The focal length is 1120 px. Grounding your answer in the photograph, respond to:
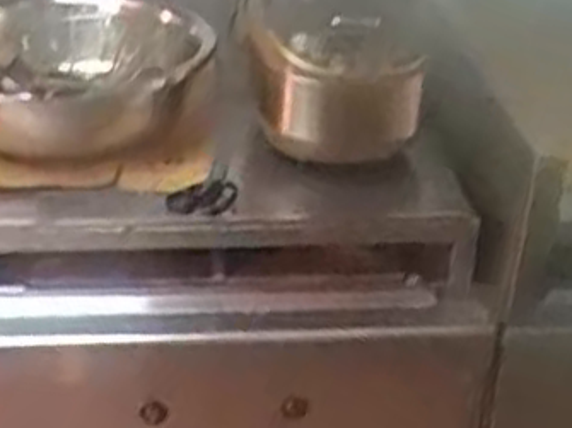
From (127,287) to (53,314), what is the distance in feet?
0.343

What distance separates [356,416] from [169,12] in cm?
70.7

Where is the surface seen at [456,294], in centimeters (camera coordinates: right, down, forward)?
(24.3, 11.4, 160.1)

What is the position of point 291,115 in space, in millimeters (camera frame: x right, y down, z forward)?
(7, -139, 1582)

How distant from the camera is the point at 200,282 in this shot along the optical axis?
150.3cm

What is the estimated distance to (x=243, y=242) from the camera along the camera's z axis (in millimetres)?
1503

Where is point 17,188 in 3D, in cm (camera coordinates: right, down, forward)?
(-37.7, -3.6, 158.1)

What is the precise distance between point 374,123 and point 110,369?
50.4cm

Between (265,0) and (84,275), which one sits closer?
(84,275)

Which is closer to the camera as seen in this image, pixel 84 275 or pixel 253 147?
pixel 84 275

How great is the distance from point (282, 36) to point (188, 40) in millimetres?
265

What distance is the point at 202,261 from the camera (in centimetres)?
149.9

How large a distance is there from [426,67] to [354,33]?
0.108 m

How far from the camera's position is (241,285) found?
1502mm

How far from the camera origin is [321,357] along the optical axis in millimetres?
1498

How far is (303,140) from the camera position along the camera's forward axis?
61.89 inches

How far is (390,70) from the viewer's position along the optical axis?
1.546 meters

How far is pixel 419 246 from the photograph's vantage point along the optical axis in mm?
1536

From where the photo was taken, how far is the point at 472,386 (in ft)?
4.896

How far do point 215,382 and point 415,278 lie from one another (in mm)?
310
